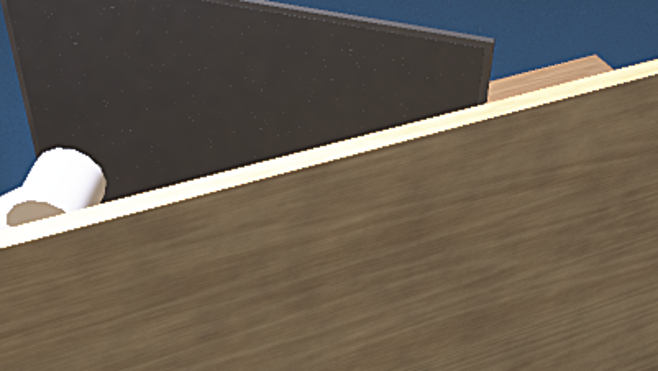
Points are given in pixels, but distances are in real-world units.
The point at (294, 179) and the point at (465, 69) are 35 cm apart.
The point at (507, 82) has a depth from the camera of 188 cm.
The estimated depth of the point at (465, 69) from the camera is 111 cm.
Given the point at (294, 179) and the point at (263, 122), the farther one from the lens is the point at (263, 122).
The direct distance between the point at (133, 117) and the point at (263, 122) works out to 19 cm.
